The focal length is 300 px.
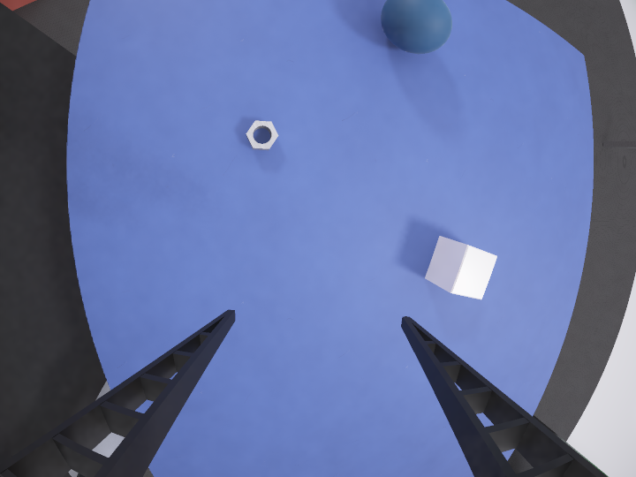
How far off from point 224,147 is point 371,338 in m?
0.200

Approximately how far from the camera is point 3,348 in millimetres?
192

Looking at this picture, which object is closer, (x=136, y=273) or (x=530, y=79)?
(x=136, y=273)

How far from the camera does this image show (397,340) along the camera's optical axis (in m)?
0.261

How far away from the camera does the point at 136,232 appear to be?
18.9 cm

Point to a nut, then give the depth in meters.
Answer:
(261, 125), 0.188 meters

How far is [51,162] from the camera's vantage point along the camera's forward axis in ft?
1.063

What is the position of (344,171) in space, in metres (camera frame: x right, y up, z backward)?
(0.020, 0.050, -0.218)

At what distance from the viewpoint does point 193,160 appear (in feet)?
0.624

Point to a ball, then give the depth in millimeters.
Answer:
[416, 24], 160 millimeters

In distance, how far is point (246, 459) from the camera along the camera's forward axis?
0.828 ft

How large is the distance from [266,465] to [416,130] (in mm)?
373

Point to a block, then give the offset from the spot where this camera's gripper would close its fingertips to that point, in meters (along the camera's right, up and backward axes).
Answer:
(460, 268), offset (0.112, 0.014, -0.083)

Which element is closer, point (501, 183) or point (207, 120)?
point (207, 120)

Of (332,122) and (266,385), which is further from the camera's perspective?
(266,385)

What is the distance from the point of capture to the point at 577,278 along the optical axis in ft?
1.101

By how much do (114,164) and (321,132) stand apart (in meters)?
0.157

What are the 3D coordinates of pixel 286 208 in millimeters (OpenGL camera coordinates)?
(-23, 22, -213)

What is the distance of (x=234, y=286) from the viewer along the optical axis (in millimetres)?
215

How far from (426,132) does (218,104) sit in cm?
16.7
